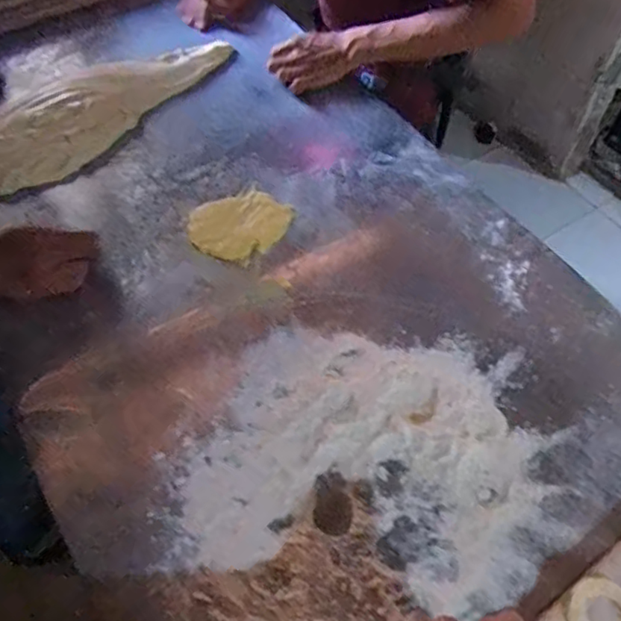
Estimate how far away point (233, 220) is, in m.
0.745
